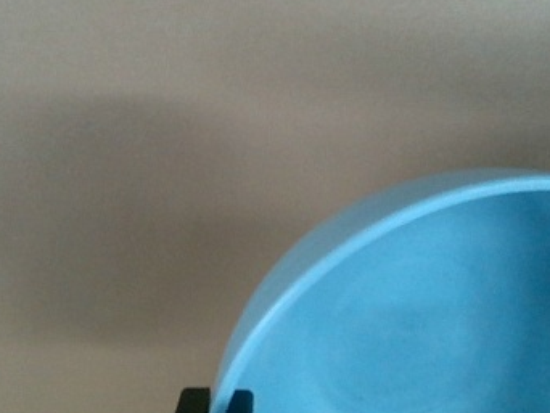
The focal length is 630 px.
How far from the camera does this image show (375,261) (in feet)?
0.581

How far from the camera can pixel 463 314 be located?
0.188 meters

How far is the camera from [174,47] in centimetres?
30.0

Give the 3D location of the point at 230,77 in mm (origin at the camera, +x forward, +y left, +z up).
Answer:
(308, 22, 63)

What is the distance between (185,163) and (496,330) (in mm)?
182

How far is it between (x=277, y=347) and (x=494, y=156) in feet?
0.687

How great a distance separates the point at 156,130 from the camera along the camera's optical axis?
31.3 cm

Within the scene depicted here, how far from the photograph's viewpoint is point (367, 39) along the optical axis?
1.014 ft

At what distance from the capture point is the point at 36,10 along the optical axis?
286 millimetres

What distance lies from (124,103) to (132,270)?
0.092 m

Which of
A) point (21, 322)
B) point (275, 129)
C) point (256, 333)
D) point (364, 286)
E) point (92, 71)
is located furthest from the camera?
point (21, 322)

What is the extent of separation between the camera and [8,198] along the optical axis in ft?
1.036

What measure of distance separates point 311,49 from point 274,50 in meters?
0.018

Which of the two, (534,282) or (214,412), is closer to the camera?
(214,412)

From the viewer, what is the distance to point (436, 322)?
189mm

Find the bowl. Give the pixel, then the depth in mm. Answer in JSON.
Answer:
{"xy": [508, 368], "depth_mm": 193}

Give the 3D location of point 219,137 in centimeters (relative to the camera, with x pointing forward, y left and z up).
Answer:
(31.7, 2.8, 3.5)

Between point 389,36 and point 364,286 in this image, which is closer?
point 364,286
